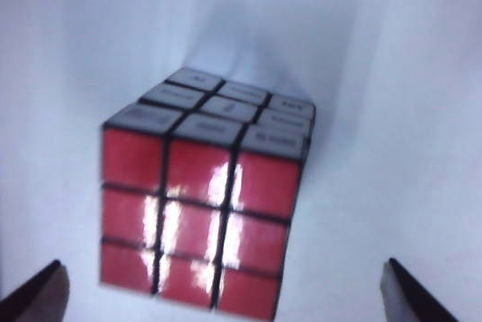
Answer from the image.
Input: Could you work out how far sideways the hand has to go to line up with the cube at (202, 159)?
Output: left 9 millimeters
Input: How far must the jaws travel forward to reach the level of the cube at (202, 159)?
a) 29 millimeters b) 62 millimeters c) 13 millimeters d) 6 millimeters
Output: a)
